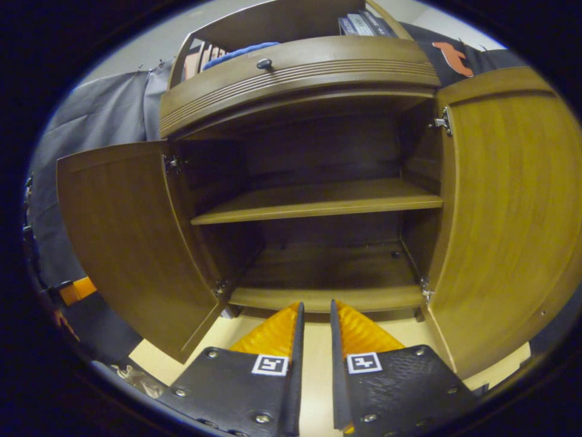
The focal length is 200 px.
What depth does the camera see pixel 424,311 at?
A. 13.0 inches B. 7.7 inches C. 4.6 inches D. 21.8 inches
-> A.
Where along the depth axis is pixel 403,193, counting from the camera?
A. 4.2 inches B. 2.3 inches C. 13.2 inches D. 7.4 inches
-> C.
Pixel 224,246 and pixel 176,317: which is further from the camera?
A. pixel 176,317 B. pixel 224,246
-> B.
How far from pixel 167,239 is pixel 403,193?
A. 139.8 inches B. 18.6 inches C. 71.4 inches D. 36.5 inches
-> B.
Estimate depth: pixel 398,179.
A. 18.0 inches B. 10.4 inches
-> A.
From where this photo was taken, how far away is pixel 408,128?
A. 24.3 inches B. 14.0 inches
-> B.
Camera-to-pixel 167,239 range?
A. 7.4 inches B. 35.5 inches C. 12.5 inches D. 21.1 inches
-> C.
